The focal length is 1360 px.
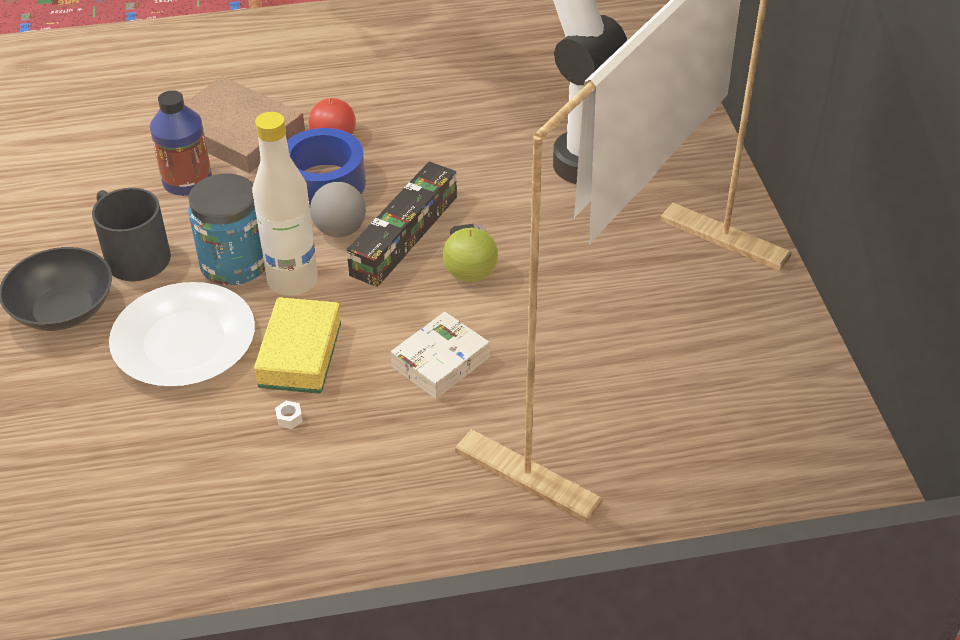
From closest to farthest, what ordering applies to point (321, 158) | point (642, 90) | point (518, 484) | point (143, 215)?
point (642, 90) → point (518, 484) → point (143, 215) → point (321, 158)

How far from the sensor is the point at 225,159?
5.739 feet

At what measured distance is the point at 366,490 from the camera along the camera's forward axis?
4.537ft

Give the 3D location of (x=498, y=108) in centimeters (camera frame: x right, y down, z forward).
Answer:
(2.5, -28.5, 183.0)

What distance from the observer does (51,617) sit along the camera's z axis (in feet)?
4.20

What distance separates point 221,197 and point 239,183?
0.098ft

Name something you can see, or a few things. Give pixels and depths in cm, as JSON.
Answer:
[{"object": "bowl", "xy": [56, 288], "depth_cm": 158.6}, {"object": "mug", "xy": [136, 244], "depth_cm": 156.1}]

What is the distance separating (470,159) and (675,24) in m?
0.58

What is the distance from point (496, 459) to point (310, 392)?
0.739ft

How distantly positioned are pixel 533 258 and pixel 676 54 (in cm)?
24.3

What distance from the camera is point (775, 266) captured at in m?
1.60

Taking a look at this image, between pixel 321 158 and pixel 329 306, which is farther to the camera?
pixel 321 158

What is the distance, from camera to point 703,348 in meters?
1.52

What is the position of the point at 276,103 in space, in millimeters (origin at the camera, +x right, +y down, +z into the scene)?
(-268, -285, 1792)

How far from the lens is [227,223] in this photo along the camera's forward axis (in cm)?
152.3

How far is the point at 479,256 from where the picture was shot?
155.4cm

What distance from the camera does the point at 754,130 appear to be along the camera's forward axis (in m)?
1.72
